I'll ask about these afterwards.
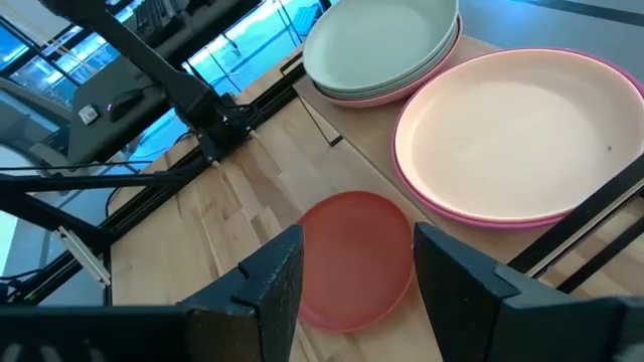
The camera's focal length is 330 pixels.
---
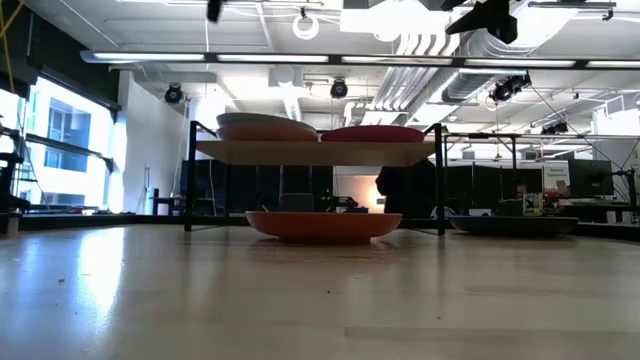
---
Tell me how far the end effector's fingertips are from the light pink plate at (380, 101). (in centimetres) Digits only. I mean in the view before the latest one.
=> 27.9
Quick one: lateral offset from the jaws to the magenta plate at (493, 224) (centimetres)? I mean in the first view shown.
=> right: 10.9
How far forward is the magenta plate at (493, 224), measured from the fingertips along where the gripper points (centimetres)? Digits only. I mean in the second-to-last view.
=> 11.4
